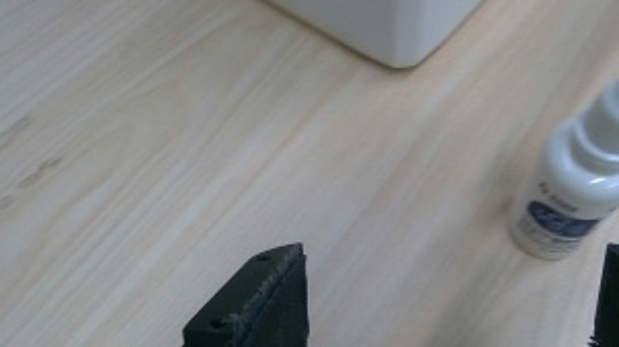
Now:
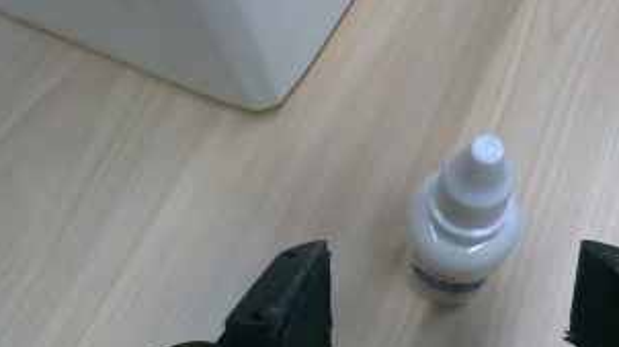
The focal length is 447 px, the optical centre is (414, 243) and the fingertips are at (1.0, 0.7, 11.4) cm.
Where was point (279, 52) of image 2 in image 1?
[434, 13]
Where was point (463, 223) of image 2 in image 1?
[606, 146]
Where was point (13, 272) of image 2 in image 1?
[166, 161]
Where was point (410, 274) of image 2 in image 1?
[518, 218]
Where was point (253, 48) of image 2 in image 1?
[418, 2]
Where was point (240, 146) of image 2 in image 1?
[373, 96]
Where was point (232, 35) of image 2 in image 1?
out of view
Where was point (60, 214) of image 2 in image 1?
[213, 122]
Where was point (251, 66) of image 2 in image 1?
[410, 19]
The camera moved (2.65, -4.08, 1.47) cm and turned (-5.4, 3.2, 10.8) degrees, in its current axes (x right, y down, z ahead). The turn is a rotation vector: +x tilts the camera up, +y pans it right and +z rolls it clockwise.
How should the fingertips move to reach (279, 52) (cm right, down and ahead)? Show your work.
In image 1: (434, 13)
Lens distortion: small
With the camera's turn undone = (434, 13) rotated by (5.4, -3.2, -10.8) degrees = (360, -41)
Shift in y = -41 - 52 = -93 px
Pixels from centre = -41 - 243 = -284 px
Depth = (focal length * move down - pixels from centre * move ahead) / shift = (447 * (-4.08) - (-284) * 1.47) / (-93) = (-1823.76 - (-417.48)) / (-93) = -1406.28 / (-93) = 15.1 cm
Right of the camera = (x - centre x) * depth / focal length = (279 - 414) * 15.1 / 447 = -4.6 cm
Down from the camera = (y - centre y) * depth / focal length = (52 - 243) * 15.1 / 447 = -6.5 cm
Offset = (right, down, depth) - fingertips = (-4.6, -6.5, 15.1) - (1.0, 0.7, 11.4) = (-5.6, -7.2, 3.7) cm
Between the fingers? no
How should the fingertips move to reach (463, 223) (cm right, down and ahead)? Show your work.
In image 1: (606, 146)
Lens distortion: small
With the camera's turn undone = (606, 146) rotated by (5.4, -3.2, -10.8) degrees = (557, 71)
Shift in y = 71 - 223 = -152 px
Pixels from centre = 71 - 243 = -172 px
Depth = (focal length * move down - pixels from centre * move ahead) / shift = (447 * (-4.08) - (-172) * 1.47) / (-152) = (-1823.76 - (-252.84)) / (-152) = -1570.92 / (-152) = 10.3 cm
Right of the camera = (x - centre x) * depth / focal length = (463 - 414) * 10.3 / 447 = 1.1 cm
Down from the camera = (y - centre y) * depth / focal length = (223 - 243) * 10.3 / 447 = -0.5 cm
Offset = (right, down, depth) - fingertips = (1.1, -0.5, 10.3) - (1.0, 0.7, 11.4) = (0.1, -1.2, -1.1) cm
Between the fingers? maybe
